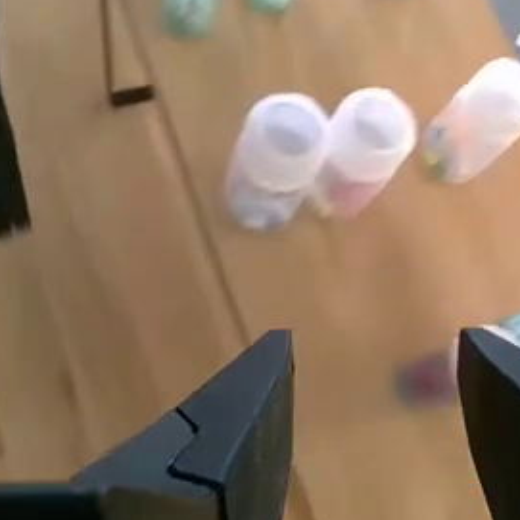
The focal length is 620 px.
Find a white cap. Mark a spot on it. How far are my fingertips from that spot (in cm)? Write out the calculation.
Where the fingertips would meet: at (386, 353), depth ≈ 10.9 cm
White cap: at (373, 119), depth ≈ 23.1 cm
Ahead = object depth − fingertip depth = 23.1 − 10.9 = 12.2 cm
Right of the fingertips ≈ 0.7 cm
Down from the fingertips ≈ -6.6 cm
Straight-line distance = √(ahead² + right² + down²) = √(12.2² + 0.7² + (-6.6)²) = 13.9 cm
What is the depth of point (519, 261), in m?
0.309
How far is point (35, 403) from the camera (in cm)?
35.5
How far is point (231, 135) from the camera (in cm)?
28.3
